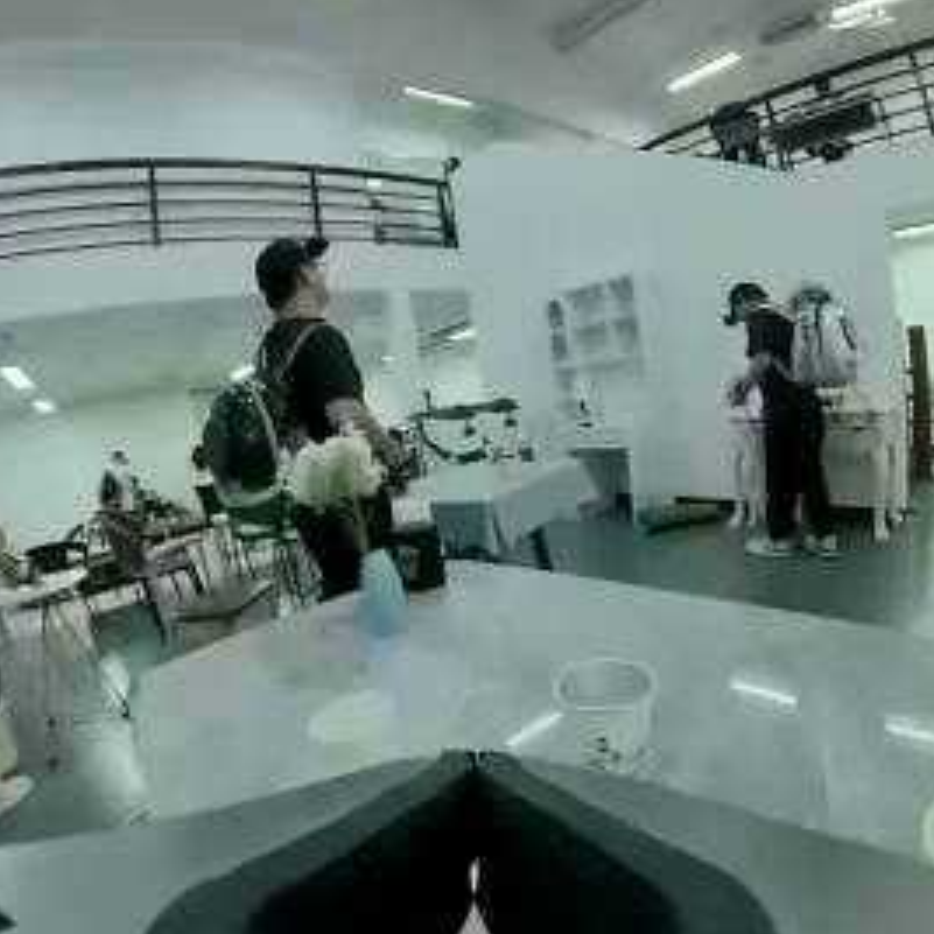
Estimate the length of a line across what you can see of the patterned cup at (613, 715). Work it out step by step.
Actual size ≈ 6.5 cm
Opposite edges: (561, 715), (652, 715)
Size in pixels = 652 - 561 = 91 px
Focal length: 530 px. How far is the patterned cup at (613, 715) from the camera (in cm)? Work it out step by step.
Depth = focal length · actual size / size in pixels = 530 · 6.5 / 91 = 37.9 cm
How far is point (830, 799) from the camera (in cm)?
31.2
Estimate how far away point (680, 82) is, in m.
5.907
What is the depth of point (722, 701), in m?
0.461
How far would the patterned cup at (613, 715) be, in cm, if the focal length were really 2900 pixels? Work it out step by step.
Depth = focal length · actual size / size in pixels = 2900 · 6.5 / 91 = 207.1 cm
